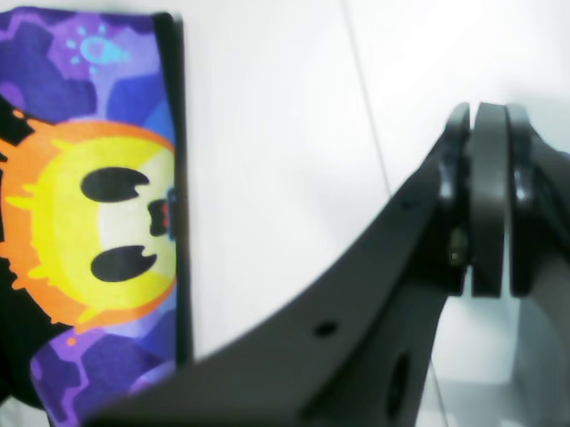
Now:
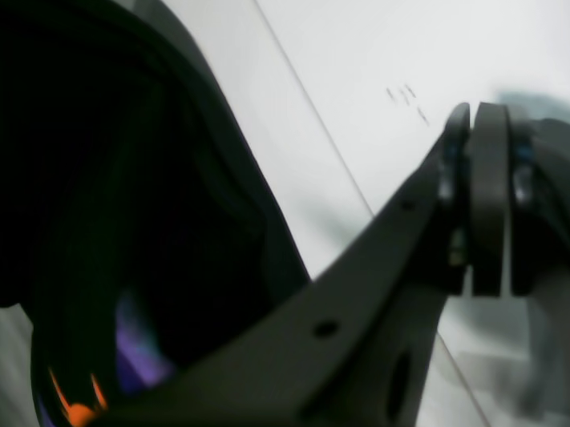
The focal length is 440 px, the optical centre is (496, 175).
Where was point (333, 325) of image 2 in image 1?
on the gripper
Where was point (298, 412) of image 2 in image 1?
on the gripper
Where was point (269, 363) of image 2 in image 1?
on the gripper
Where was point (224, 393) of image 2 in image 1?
on the gripper
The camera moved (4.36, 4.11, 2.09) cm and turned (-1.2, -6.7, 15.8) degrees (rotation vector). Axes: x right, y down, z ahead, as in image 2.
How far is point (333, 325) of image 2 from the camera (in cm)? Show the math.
Match in image 1: it moves with the camera, so can't triangulate
Depth ≈ 6.0 cm
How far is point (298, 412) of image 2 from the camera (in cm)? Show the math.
Match in image 1: it moves with the camera, so can't triangulate
Depth ≈ 4.6 cm
